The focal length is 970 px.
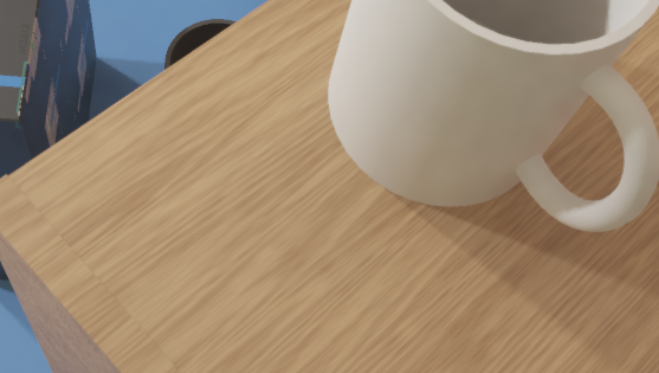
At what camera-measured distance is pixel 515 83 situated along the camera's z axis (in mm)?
261

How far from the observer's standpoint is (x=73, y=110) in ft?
1.99

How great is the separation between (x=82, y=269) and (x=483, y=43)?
147mm

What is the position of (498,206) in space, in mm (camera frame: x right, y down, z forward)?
(60, 7, 342)

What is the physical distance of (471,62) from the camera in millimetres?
256

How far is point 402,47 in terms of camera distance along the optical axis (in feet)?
0.89

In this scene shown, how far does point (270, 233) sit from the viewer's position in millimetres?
325

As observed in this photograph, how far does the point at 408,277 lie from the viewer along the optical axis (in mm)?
326

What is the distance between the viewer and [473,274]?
33.0 cm

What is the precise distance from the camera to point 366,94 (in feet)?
1.00

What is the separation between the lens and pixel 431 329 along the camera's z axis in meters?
0.32

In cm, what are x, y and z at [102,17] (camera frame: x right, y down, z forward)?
(-16.7, -12.4, 72.1)

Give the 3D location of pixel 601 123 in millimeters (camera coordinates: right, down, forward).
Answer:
(103, -24, 362)

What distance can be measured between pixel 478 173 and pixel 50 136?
28.5cm
